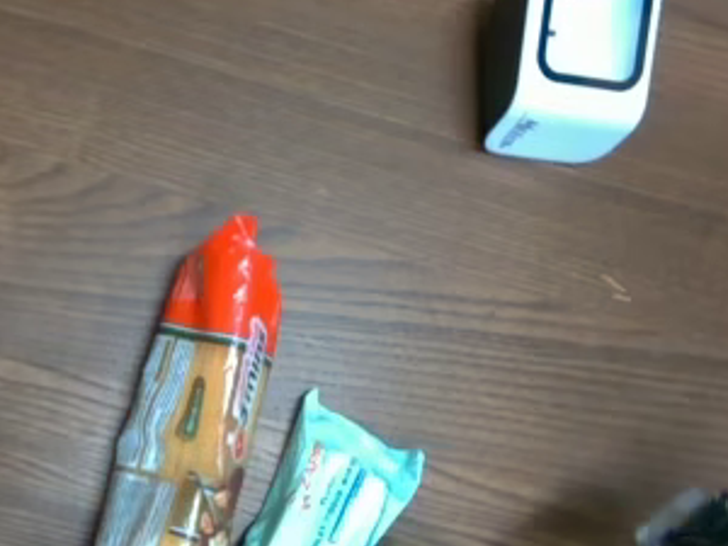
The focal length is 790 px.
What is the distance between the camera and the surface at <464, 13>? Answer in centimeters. Roughly 58.2cm.
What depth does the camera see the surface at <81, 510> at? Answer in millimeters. Roughly 407mm.
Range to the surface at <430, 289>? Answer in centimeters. Roughly 51.6cm.
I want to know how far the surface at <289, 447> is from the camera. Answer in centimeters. Roughly 43.9cm.
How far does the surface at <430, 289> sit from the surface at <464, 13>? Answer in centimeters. Roughly 20.6cm.
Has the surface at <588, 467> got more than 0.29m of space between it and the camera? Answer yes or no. Yes.
